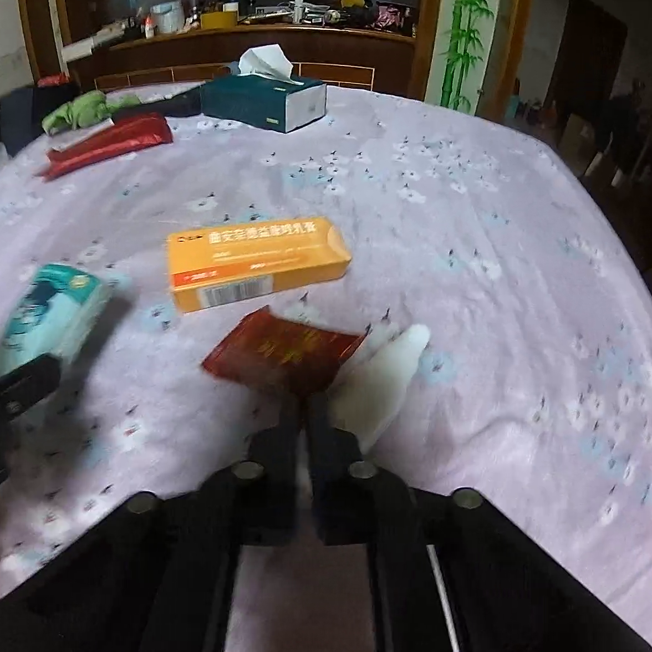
the dark green tissue box at pixel (254, 100) z-depth (cm) = 33.7
distance camera to the green cloth (cm) = 38.9
the orange box at pixel (217, 265) end-to-end length (cm) = 10.4
farther of the red wrapper at pixel (149, 130) and the orange box at pixel (217, 265) = red wrapper
